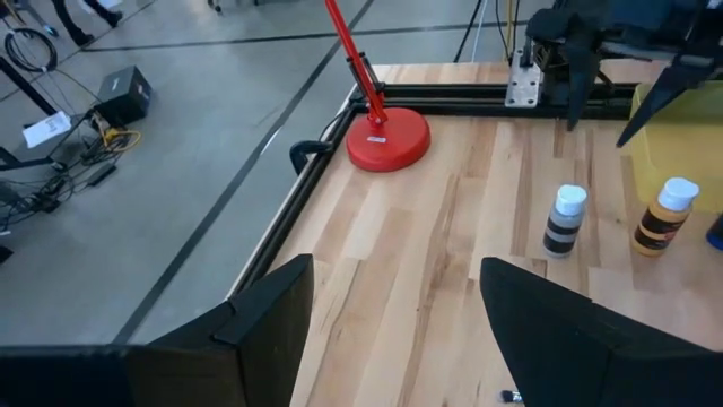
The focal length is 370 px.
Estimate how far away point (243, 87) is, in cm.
277.3
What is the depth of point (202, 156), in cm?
229.3
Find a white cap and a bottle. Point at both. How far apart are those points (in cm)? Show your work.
White cap: at (679, 192), depth ≈ 35.4 cm
Bottle: at (667, 214), depth ≈ 37.0 cm
Difference across the image ≈ 2.1 cm
Depth difference = 37.0 − 35.4 = 1.6 cm
Straight-line distance = √(difference across the image² + depth difference²) = √(2.1² + 1.6²) = 2.6 cm
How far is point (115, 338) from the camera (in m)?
1.542
